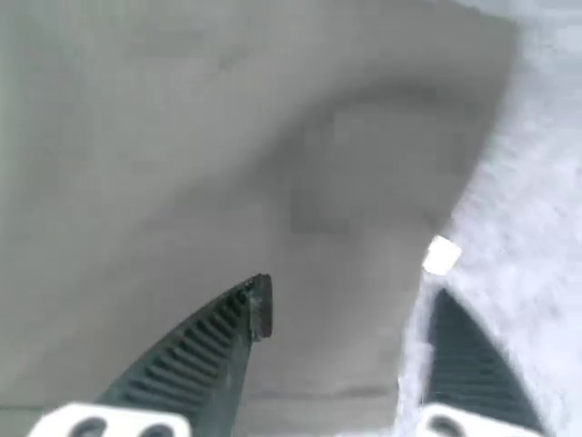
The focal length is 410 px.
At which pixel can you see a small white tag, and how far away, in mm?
(442,255), 177 mm

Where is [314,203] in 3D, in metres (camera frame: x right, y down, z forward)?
(0.006, -0.006, 0.165)

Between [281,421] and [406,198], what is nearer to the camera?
[406,198]

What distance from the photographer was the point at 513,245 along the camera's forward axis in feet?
0.590

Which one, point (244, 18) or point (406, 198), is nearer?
point (244, 18)

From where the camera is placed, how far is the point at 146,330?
0.174m

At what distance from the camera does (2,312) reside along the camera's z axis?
6.55 inches

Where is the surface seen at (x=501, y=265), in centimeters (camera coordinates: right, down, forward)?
(8.9, 2.0, 18.3)

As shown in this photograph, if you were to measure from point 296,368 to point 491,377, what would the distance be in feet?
0.375

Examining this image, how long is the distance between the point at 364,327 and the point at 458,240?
0.185 ft

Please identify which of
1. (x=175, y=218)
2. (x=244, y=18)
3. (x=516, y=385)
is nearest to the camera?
(x=516, y=385)

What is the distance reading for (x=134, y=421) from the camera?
7.4 centimetres

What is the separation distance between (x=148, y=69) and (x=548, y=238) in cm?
17.7

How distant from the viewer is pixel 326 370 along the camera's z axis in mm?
189

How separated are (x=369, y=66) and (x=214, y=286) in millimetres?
106

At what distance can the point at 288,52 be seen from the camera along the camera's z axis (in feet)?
0.478

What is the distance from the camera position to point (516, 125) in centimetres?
16.3

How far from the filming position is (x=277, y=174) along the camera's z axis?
15.9cm
